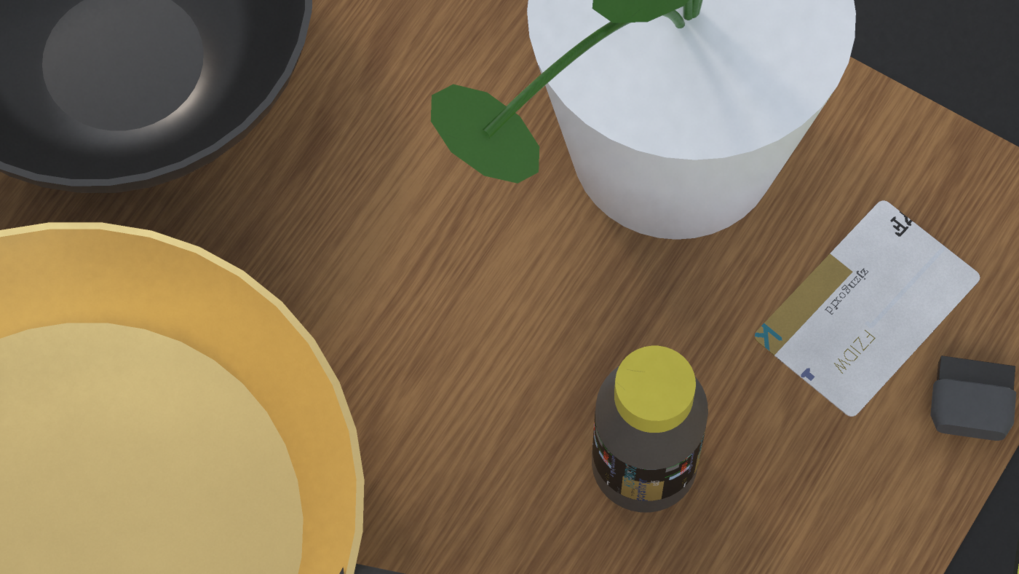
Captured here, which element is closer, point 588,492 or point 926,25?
point 588,492

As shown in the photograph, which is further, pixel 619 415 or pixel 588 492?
pixel 588 492

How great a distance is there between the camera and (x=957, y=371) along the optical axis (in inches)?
38.89

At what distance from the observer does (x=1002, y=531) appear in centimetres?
97.4

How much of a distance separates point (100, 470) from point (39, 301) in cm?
7.6

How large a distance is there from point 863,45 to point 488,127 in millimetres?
282

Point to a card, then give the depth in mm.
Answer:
(867, 308), 1009 mm

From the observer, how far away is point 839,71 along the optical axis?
3.036ft

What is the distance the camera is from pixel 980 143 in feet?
3.413

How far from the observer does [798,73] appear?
3.035 ft

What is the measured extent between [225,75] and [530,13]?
6.81 inches

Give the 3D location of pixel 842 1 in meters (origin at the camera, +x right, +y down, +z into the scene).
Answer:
(0.129, -0.111, 0.938)

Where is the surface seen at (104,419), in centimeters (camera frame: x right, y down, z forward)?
(-16.5, 5.4, 98.8)

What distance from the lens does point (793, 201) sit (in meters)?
1.030

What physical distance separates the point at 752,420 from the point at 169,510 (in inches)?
9.43

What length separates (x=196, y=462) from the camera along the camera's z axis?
3.218ft

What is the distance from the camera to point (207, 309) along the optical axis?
3.234 feet

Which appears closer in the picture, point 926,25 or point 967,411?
point 967,411
